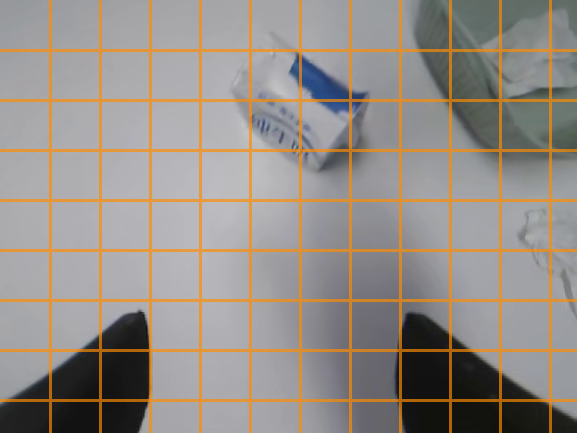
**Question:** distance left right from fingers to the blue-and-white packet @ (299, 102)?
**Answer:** 15mm to the right

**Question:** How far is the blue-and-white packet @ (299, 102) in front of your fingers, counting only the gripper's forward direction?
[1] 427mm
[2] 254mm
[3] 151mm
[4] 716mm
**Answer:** [3]

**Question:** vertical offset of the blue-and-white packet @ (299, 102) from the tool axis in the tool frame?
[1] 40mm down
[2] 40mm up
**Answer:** [2]

